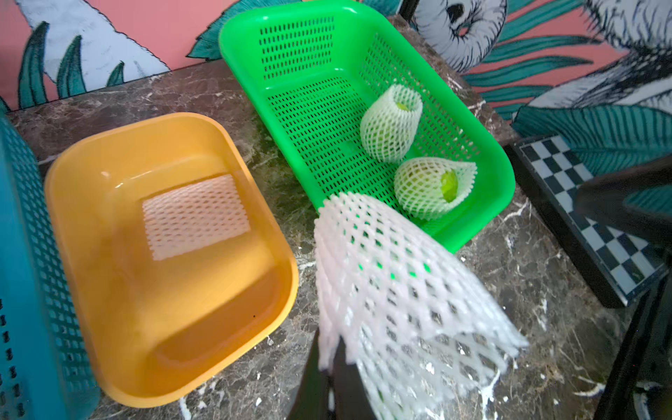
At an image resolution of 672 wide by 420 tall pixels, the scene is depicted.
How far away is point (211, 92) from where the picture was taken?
1.206ft

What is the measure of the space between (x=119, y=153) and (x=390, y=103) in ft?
1.049

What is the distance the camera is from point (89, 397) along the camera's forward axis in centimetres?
17.5

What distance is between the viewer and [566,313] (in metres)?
0.346

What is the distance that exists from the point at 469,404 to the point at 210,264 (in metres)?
0.335

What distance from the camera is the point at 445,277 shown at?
8.9 centimetres

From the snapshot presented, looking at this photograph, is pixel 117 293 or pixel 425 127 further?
pixel 425 127

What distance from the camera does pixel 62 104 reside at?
0.307 m

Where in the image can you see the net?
[399,291]

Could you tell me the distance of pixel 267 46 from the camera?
13.51 inches

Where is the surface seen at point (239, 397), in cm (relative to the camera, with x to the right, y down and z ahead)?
(-8.8, 17.8, 23.2)

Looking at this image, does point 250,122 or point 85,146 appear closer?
point 85,146

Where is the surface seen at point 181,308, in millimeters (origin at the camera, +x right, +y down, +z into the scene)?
(-155, 102, 247)

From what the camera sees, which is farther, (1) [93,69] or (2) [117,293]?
(1) [93,69]

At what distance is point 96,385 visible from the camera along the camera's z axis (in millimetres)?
184

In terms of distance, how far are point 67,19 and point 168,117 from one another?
0.182 meters

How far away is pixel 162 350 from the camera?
0.751ft

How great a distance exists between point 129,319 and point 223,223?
0.117 meters
